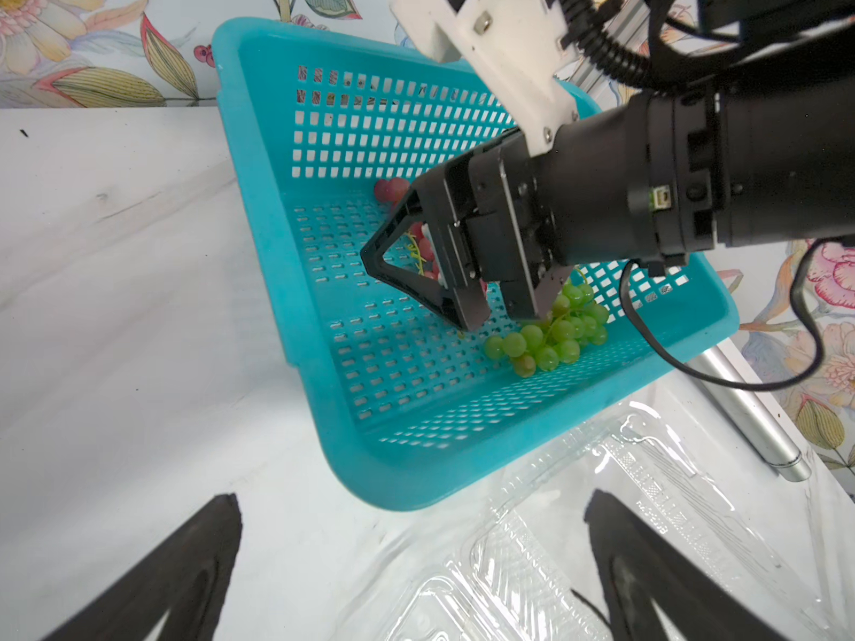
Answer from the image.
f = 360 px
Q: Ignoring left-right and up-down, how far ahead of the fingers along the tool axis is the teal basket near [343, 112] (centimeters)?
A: around 23.7 cm
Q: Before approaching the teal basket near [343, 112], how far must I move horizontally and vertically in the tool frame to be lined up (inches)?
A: left 2.1 in, up 3.6 in
